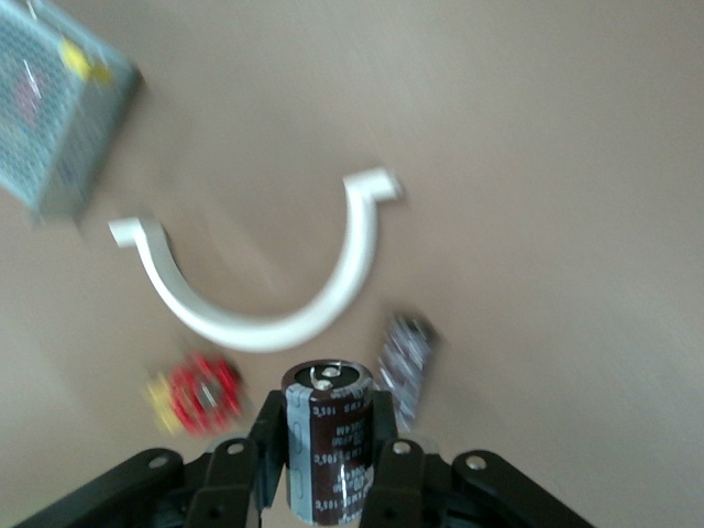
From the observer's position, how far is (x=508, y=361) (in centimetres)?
26.2

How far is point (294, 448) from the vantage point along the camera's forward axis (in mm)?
141

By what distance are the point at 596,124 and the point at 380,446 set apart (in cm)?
20.6

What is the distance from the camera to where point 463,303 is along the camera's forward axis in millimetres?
263

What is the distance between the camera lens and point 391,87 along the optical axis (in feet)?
0.825

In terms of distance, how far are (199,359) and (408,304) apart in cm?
15.1

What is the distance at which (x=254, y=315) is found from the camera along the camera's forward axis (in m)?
0.303

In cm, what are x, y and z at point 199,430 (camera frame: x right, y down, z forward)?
(-10.5, 10.9, 28.4)

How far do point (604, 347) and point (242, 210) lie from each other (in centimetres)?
24.2

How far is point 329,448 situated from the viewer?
13.7 cm

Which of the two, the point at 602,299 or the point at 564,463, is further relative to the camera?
the point at 564,463

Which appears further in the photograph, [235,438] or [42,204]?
[42,204]

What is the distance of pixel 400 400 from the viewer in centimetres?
25.5

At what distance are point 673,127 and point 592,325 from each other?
11.3cm

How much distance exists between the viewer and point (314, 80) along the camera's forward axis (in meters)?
0.262

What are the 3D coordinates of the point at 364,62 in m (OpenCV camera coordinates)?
(0.005, -0.123, 0.252)

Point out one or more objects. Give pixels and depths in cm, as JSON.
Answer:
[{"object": "dark capacitor", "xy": [327, 441], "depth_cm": 13.7}, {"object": "white curved bracket", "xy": [260, 333], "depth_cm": 28.7}]

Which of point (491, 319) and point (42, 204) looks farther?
point (42, 204)
